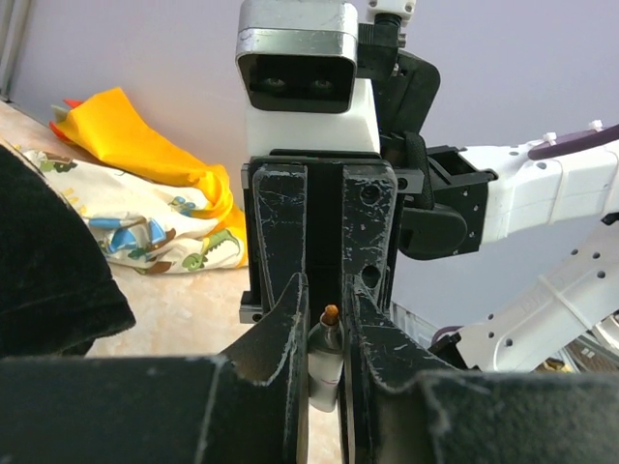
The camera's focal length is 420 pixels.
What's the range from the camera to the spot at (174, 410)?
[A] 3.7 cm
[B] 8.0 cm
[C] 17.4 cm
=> A
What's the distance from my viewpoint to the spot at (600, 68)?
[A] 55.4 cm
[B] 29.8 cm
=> A
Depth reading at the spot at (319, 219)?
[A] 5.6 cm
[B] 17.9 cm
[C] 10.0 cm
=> B
